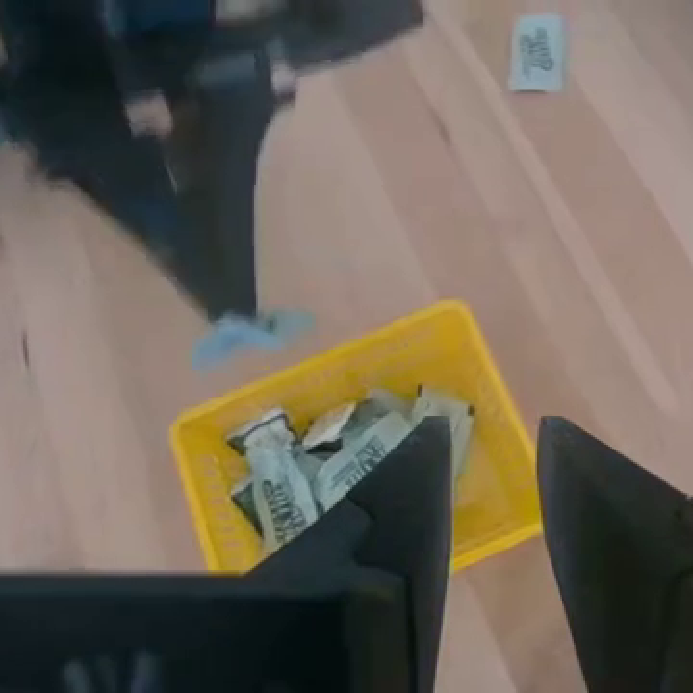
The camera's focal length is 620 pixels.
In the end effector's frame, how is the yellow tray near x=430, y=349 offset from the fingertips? left 0.7cm, down 6.1cm, forward 20.8cm
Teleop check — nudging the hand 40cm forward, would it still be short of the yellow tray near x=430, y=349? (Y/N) N
